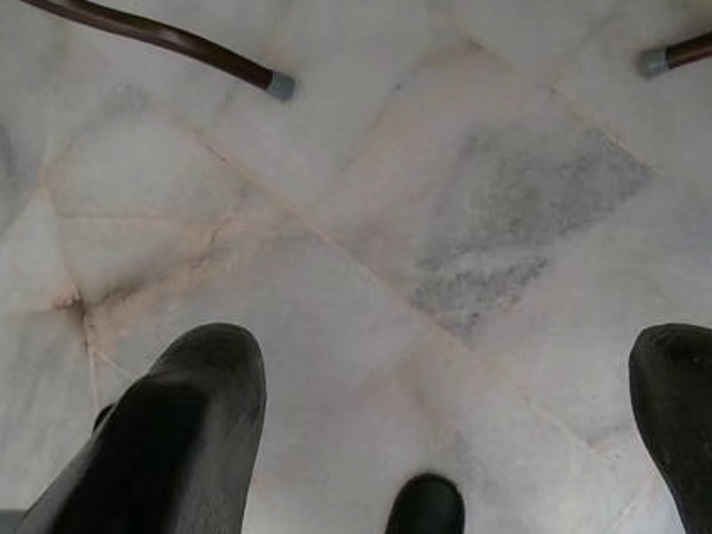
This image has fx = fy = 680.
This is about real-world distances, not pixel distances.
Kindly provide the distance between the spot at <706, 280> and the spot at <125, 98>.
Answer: approximately 625 mm
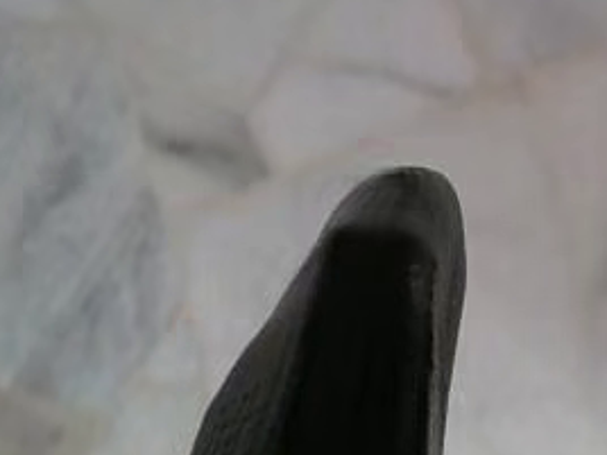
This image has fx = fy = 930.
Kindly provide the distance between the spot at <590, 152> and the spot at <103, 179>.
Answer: approximately 438 mm
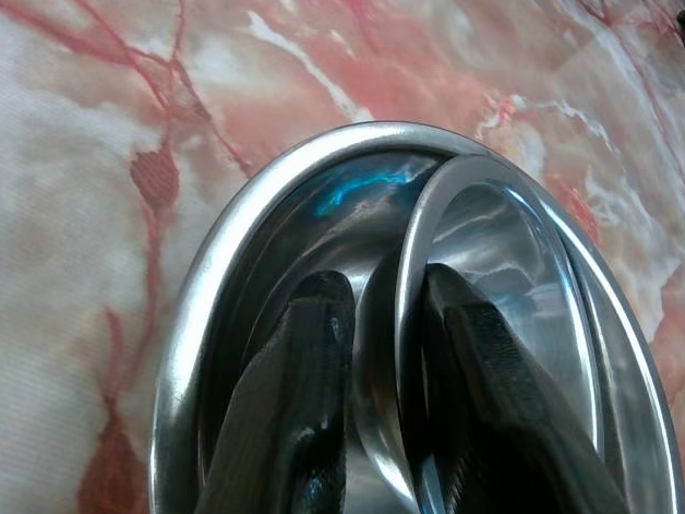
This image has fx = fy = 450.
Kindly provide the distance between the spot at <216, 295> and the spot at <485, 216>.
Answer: approximately 86 mm
